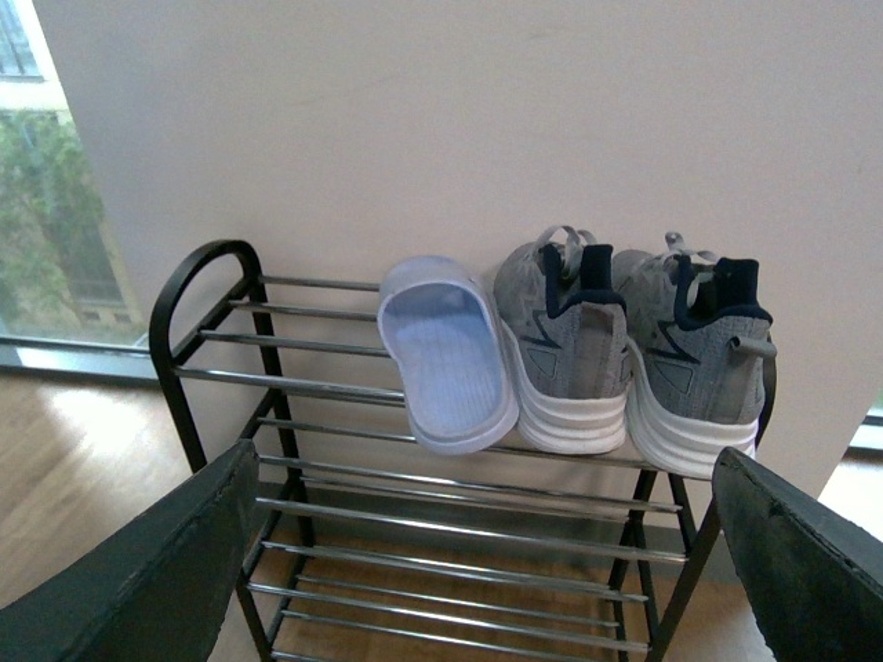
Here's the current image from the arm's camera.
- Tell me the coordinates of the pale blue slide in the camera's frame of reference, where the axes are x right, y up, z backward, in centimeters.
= (-0.5, 1.8, -50.0)
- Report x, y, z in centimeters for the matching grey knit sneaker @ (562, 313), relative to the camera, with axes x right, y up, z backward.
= (7.7, 1.5, -35.2)
